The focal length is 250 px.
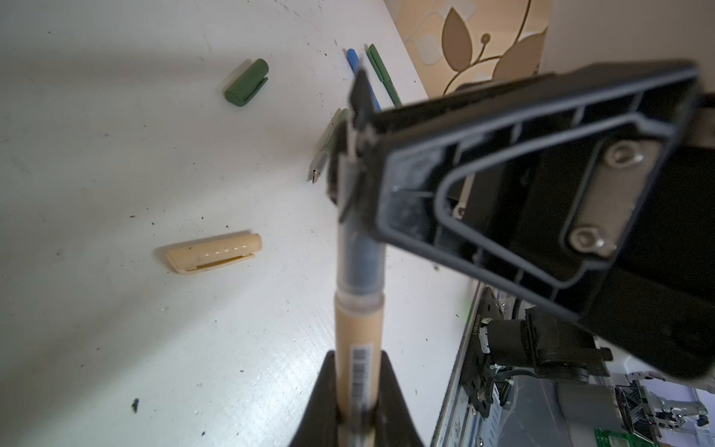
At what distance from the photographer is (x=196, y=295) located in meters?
0.162

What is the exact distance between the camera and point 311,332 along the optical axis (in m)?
0.210

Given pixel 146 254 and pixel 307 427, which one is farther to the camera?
pixel 146 254

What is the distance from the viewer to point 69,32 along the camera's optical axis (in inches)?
6.01

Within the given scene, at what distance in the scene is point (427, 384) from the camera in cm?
29.4

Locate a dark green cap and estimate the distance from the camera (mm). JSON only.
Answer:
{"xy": [248, 82], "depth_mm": 222}

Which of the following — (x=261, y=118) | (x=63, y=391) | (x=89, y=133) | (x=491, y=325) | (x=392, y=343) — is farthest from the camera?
(x=491, y=325)

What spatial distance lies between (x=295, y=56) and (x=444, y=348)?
1.280 feet

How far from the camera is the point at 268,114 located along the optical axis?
9.38 inches

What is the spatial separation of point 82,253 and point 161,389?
0.081 meters

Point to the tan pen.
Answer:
(356, 325)

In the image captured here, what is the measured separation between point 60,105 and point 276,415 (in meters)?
0.222

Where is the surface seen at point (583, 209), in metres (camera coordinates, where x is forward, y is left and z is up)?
(0.067, -0.061, 0.003)

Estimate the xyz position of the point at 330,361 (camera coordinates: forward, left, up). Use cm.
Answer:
(8.4, 0.9, -4.3)

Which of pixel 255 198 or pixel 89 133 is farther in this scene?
pixel 255 198

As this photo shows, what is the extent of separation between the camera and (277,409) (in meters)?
0.177

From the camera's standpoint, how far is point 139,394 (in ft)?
0.437

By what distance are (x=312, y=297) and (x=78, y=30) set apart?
230 mm

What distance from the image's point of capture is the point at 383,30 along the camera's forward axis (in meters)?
0.467
